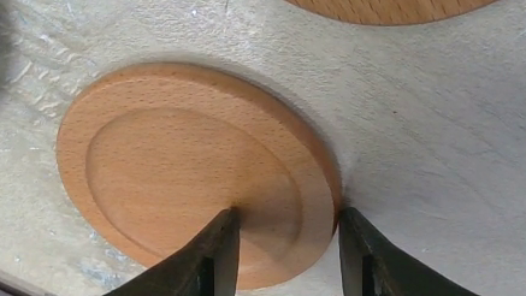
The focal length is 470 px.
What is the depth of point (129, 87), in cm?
12.6
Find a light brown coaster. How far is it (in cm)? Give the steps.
Location: (165, 146)
Endpoints: (58, 138), (337, 206)
Apparent span = sqrt((337 - 58)^2 + (206 - 138)^2) = 287 px
Real span ≈ 8.7 cm
Depth = focal length * real span / apparent span = 470 * 8.7 / 287 = 14.2 cm
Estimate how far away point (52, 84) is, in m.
0.138
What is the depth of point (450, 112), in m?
0.120
